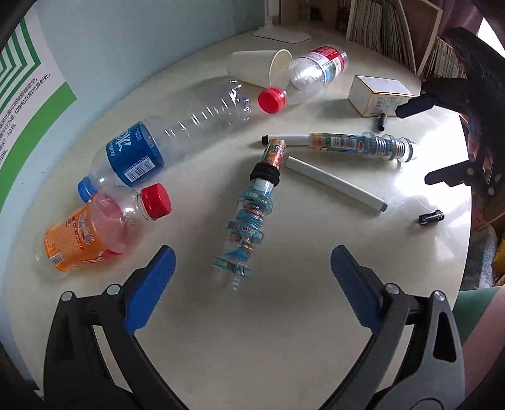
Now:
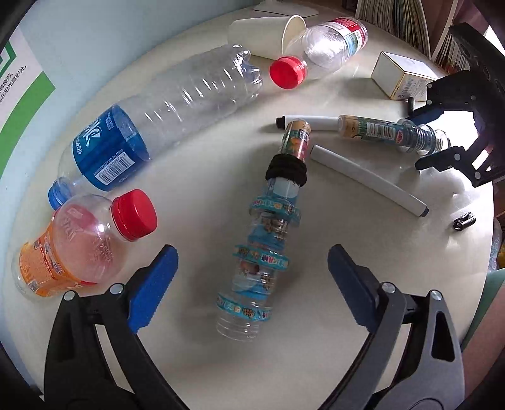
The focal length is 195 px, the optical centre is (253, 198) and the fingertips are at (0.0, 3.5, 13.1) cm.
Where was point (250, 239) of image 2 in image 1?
[236, 218]
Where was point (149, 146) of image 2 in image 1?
[165, 155]
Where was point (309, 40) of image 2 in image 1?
[293, 70]
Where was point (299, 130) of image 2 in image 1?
[275, 145]
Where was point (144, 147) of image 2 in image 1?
[160, 156]
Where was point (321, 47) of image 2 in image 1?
[303, 76]
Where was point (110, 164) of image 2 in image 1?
[137, 166]
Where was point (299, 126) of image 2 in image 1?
[276, 142]
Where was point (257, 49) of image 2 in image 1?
[250, 77]
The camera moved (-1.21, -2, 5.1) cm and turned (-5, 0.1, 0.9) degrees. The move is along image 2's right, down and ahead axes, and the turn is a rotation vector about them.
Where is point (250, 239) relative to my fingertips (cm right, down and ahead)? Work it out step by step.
Match in image 1: (236, 218)
Lens distortion: small
Without the rotation = (236, 218) rotated by (5, -0.1, -0.9) degrees = (236, 201)
Shift in y = 201 - 239 = -38 px
Pixels from centre = 201 - 198 = 3 px
Depth = (focal length * move down - pixels from centre * move ahead) / shift = (195 * (-2) - 3 * 5.1) / (-38) = (-390 - 15.3) / (-38) = -405.3 / (-38) = 10.7 cm
Right of the camera = (x - centre x) * depth / focal length = (250 - 253) * 10.7 / 195 = -0.2 cm
Down from the camera = (y - centre y) * depth / focal length = (239 - 198) * 10.7 / 195 = 2.2 cm
From the fingertips = (right, down, depth) - fingertips = (-0.2, 2.2, 10.7) - (0.0, 3.5, 13.1) = (-0.2, -1.3, -2.4) cm
Between the fingers? no
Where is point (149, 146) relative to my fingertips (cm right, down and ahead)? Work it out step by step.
Match in image 1: (165, 155)
Lens distortion: too large to triangulate
Estimated depth ~ 13.7 cm
Right of the camera ~ -8.4 cm
Down from the camera ~ -4.3 cm
From the fingertips = (right, down, depth) - fingertips = (-8.4, -4.3, 13.7) - (0.0, 3.5, 13.1) = (-8.4, -7.8, 0.6) cm
Between the fingers? no
